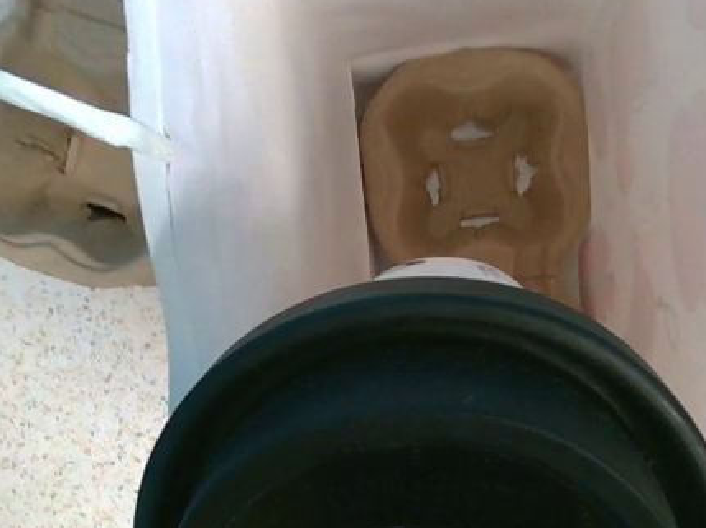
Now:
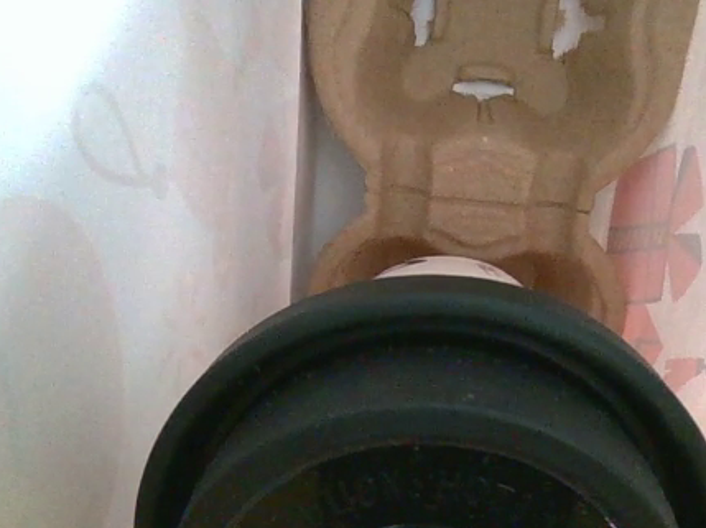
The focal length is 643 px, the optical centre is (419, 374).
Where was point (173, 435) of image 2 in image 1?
on the gripper
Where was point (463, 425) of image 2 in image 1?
moved
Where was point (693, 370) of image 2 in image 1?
hidden
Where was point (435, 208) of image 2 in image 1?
hidden
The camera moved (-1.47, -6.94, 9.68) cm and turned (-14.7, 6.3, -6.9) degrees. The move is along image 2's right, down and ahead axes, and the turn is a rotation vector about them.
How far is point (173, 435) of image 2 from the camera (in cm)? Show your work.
In image 1: it moves with the camera, so can't triangulate
Estimated depth ≈ 8.8 cm
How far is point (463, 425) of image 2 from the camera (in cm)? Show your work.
In image 1: it moved, so can't triangulate
Estimated depth ≈ 7.1 cm
